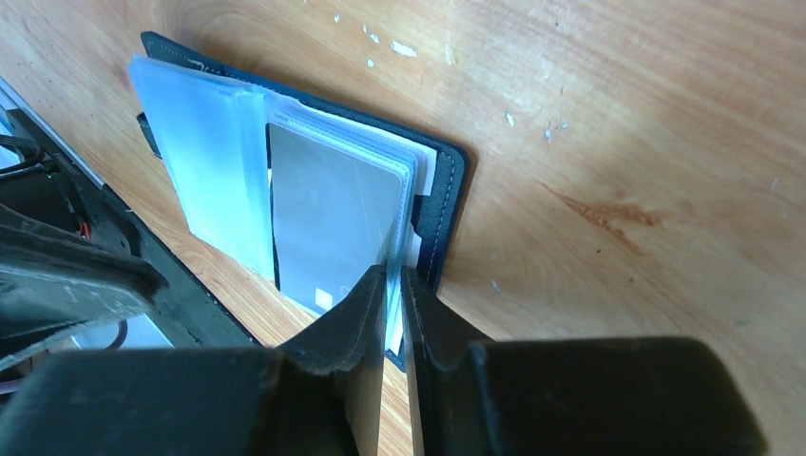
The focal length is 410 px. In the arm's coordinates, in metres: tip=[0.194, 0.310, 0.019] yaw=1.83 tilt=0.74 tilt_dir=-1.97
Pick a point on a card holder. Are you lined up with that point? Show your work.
Card holder: at (434, 211)
Going straight down, the gripper lands at: (386, 272)
Offset right in the image: about 0.019 m
Offset up in the image: about 0.028 m
Image right, in the arm's axes = (cos(yaw), sin(yaw)) = (cos(1.83), sin(1.83)) = (-0.256, 0.967)
Image up, in the arm's axes = (-sin(yaw), cos(yaw)) = (-0.967, -0.256)
Move = offset right * image right + offset up * image up = 0.019 * (-0.256, 0.967) + 0.028 * (-0.967, -0.256) = (-0.032, 0.011) m
Target = tip + move = (0.194, 0.310) + (-0.032, 0.011) = (0.162, 0.321) m
Length of the move = sqrt((-0.032)^2 + 0.011^2) = 0.034 m
Lined up (within 0.02 m)? 0.034 >= 0.02, so no
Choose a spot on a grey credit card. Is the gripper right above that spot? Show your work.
Grey credit card: at (336, 195)
Going straight down, the gripper lands at: (386, 272)
Offset right in the image: about -0.018 m
Offset up in the image: about 0.027 m
Image right, in the arm's axes = (cos(yaw), sin(yaw)) = (cos(1.83), sin(1.83)) = (-0.256, 0.967)
Image up, in the arm's axes = (-sin(yaw), cos(yaw)) = (-0.967, -0.256)
Move = offset right * image right + offset up * image up = -0.018 * (-0.256, 0.967) + 0.027 * (-0.967, -0.256) = (-0.022, -0.024) m
Target = tip + move = (0.194, 0.310) + (-0.022, -0.024) = (0.172, 0.286) m
Length of the move = sqrt((-0.022)^2 + (-0.024)^2) = 0.033 m
Lined up (within 0.02 m)? 0.033 >= 0.02, so no
